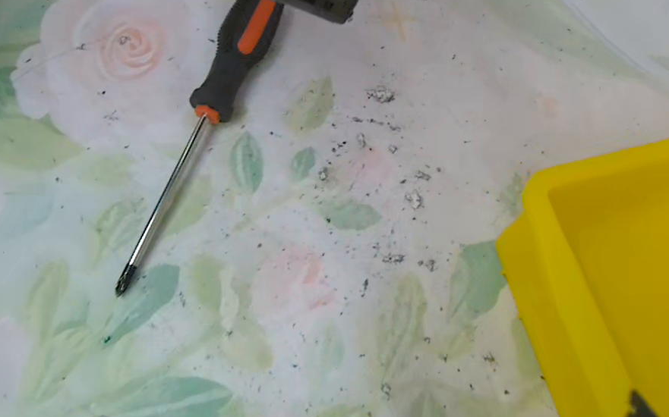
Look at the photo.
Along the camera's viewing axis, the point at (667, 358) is 27.9 cm out.
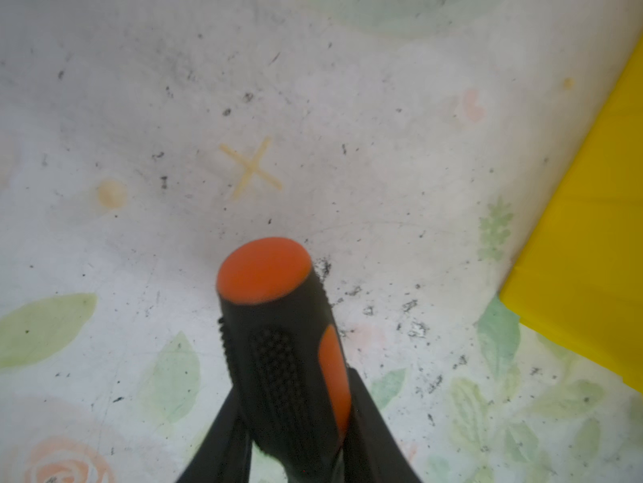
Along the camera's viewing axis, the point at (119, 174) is 11.2 cm out.
